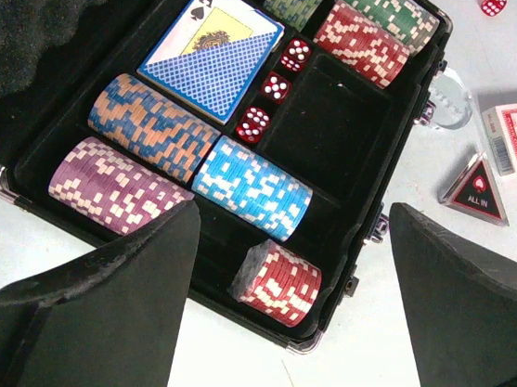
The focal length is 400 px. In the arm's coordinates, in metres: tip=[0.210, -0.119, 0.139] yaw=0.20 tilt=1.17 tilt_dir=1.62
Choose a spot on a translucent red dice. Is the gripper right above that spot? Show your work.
Translucent red dice: at (495, 2)
Where the gripper would land: (230, 238)
Gap right in the picture ≈ 0.265 m
Gap up in the picture ≈ 0.246 m
Picture right, in the arm's axes = (cos(yaw), sin(yaw)) = (cos(0.20), sin(0.20)) = (0.980, 0.199)
Picture up, in the arm's axes = (-sin(yaw), cos(yaw)) = (-0.199, 0.980)
Move = gap right * picture right + gap up * picture up = 0.265 * (0.980, 0.199) + 0.246 * (-0.199, 0.980) = (0.211, 0.294) m
New position = tip + move = (0.210, -0.119) + (0.211, 0.294) = (0.421, 0.175) m
Distance to move = sqrt(0.211^2 + 0.294^2) = 0.362 m
Lined up (within 0.02 m)? 0.362 >= 0.02, so no
